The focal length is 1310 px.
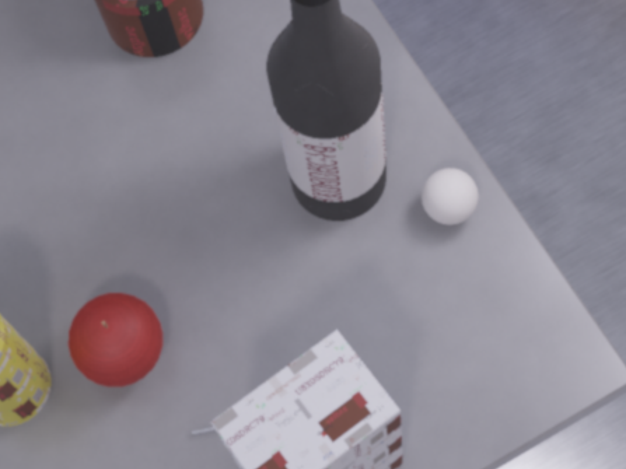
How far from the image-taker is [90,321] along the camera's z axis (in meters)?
0.943

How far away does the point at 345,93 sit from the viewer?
841 millimetres

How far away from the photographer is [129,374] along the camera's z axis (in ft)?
3.104

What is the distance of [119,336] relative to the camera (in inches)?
36.88

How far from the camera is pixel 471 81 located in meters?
2.092

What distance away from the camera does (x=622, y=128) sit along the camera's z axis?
6.706ft

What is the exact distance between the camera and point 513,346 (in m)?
0.978

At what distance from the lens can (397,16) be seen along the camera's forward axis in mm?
2145

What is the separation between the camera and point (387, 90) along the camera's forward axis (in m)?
1.062
